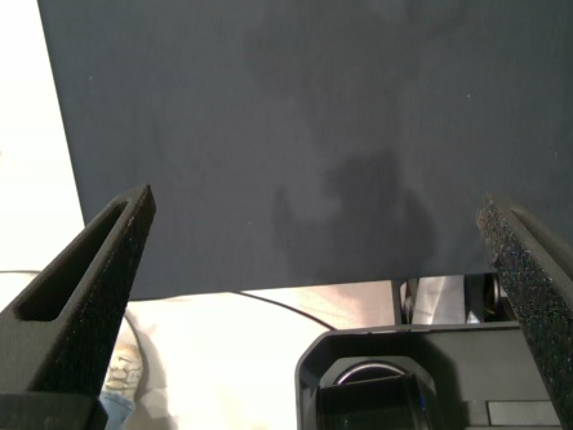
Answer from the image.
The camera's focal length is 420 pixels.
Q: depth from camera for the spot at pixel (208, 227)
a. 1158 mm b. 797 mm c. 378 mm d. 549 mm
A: c
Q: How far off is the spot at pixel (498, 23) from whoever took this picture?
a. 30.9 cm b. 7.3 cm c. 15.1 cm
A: a
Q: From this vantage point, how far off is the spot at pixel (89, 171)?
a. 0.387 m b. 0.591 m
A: a
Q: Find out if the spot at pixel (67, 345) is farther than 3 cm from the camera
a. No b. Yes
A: b
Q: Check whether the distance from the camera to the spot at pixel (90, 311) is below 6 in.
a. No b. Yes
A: b
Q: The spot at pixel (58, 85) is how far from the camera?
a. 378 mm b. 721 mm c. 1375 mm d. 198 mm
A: a
